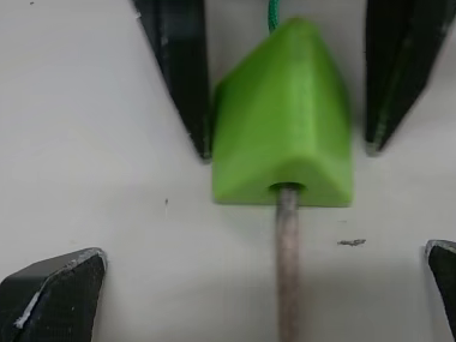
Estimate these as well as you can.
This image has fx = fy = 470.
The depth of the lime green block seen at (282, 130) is 8.3cm.
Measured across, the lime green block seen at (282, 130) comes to 2.9cm.
